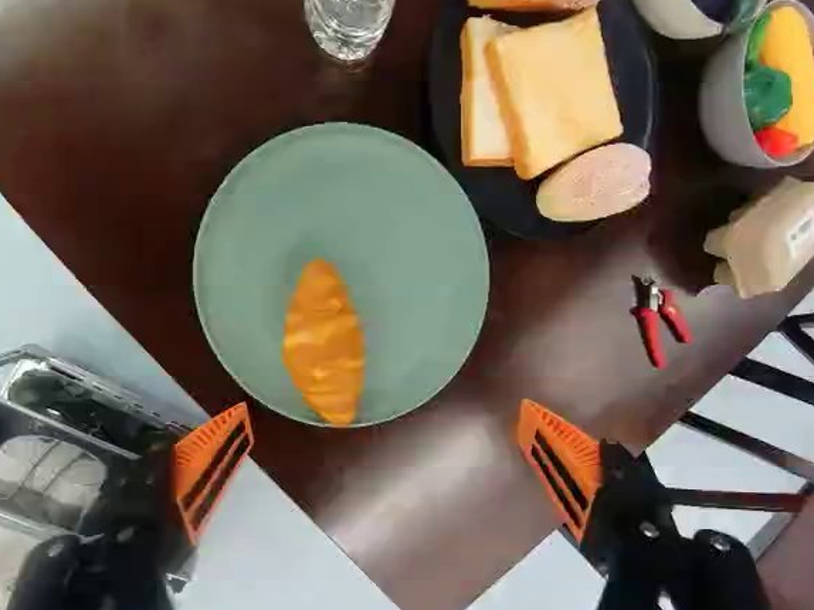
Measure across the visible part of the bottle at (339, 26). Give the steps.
True size ≈ 6.0 cm
Opposite edges: (309, 26), (386, 26)
Size in the image = 386 − 309 = 77 px
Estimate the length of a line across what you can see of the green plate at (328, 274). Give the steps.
True size ≈ 25.9 cm
Opposite edges: (193, 274), (488, 274)
Size in the image = 488 − 193 = 295 px
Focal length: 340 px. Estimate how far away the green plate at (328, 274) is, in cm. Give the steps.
Distance = focal length × true size ÷ size in the image = 340 × 25.9 ÷ 295 = 29.9 cm
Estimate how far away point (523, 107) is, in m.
0.289
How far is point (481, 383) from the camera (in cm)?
37.5
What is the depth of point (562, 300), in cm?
38.4
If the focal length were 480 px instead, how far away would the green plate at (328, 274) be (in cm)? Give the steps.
Distance = focal length × true size ÷ size in the image = 480 × 25.9 ÷ 295 = 42.1 cm
